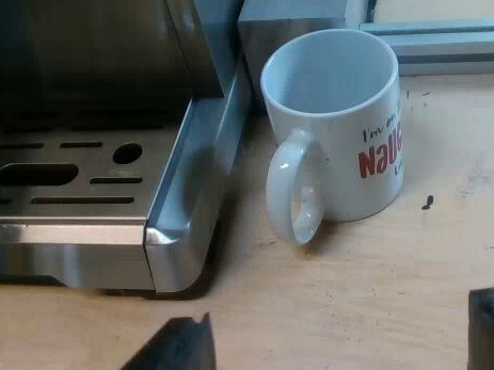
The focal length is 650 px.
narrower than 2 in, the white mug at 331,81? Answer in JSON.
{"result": false}
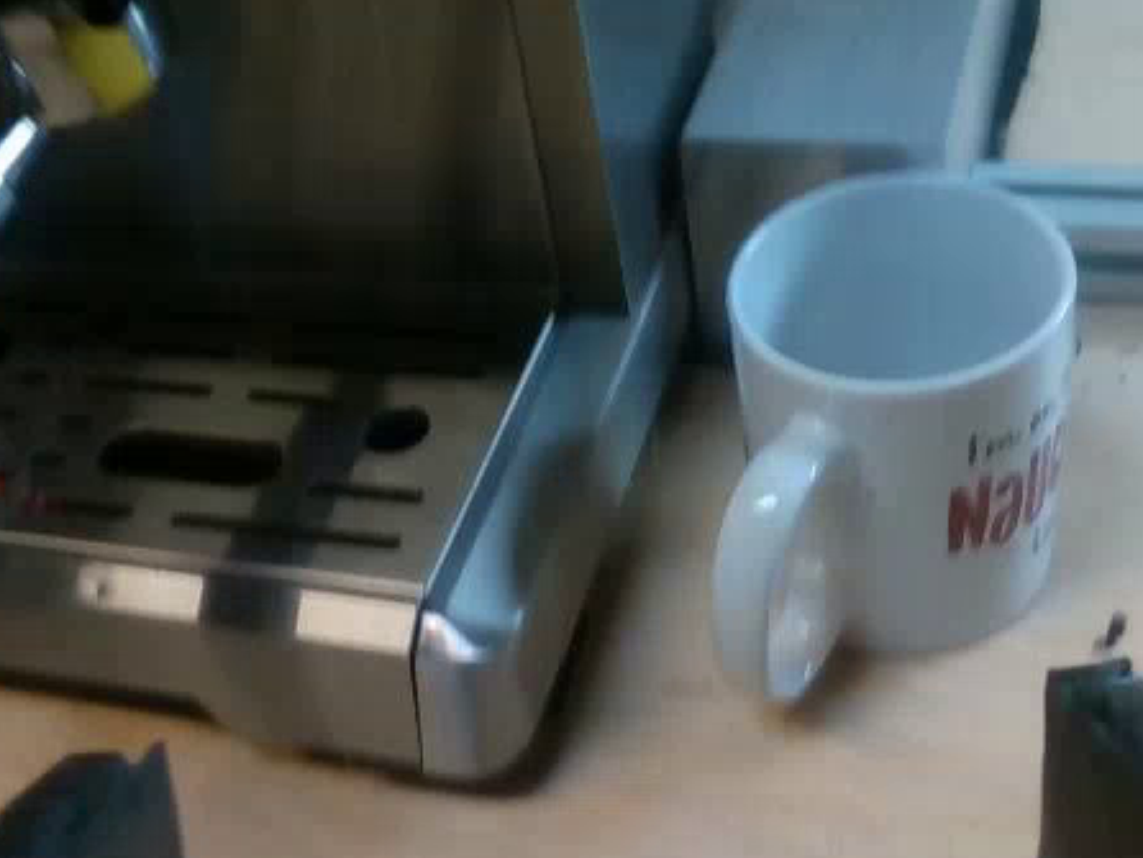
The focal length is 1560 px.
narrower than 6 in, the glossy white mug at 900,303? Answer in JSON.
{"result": true}
